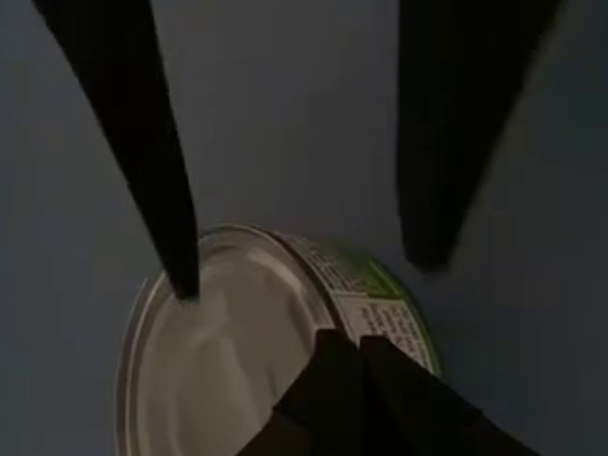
the surface at (41,214) distance from viewpoint ... 23.2 cm
camera-to-surface at (378,160) distance ... 19.3 cm
the surface at (354,176) distance from viewpoint ... 19.4 cm
the surface at (106,385) observed depth ... 20.3 cm
